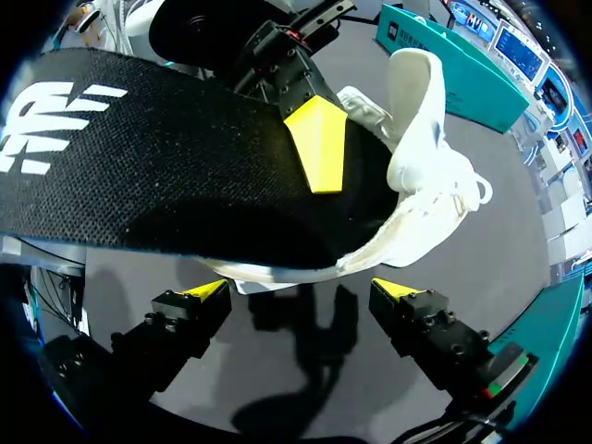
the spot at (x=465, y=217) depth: 19.1 centimetres
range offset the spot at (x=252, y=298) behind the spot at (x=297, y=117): 9.3 centimetres
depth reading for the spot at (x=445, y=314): 5.7 centimetres
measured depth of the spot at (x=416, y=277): 16.9 centimetres
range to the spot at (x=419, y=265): 17.3 centimetres
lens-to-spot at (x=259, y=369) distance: 13.9 centimetres
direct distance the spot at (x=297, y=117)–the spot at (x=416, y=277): 18.8 centimetres
